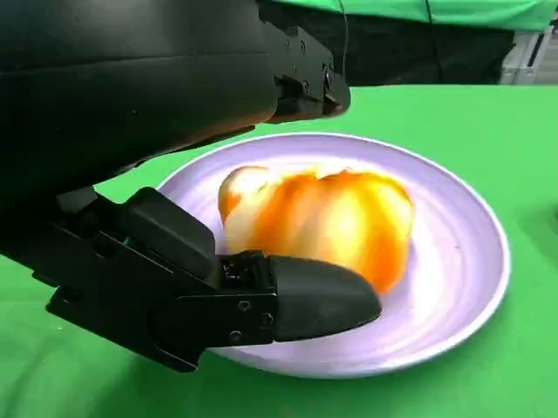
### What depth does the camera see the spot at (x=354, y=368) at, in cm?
11.8 centimeters

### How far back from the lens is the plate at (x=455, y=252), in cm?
18.5 centimeters

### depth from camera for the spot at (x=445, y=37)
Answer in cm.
76.5 centimeters

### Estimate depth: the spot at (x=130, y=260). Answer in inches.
3.2 inches

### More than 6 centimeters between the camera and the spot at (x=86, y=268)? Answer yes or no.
yes

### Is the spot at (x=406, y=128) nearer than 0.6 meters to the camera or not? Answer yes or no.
yes

